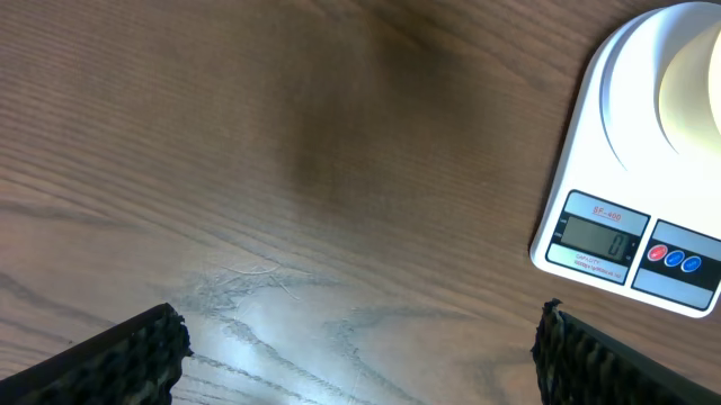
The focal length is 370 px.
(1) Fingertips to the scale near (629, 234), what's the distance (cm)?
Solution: 25.8
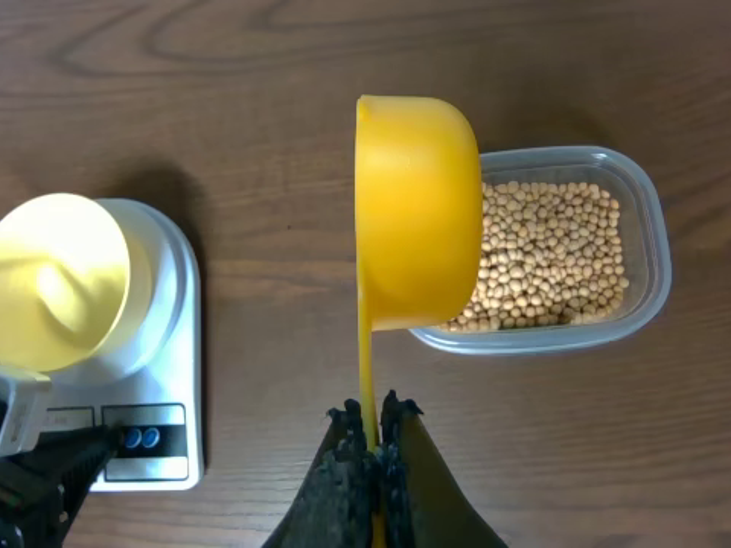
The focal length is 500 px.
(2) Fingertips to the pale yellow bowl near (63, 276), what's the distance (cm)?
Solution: 35.2
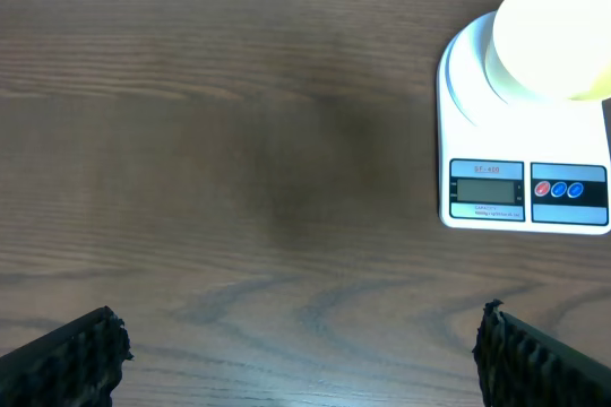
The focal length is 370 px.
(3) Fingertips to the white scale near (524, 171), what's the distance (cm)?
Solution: 31.8
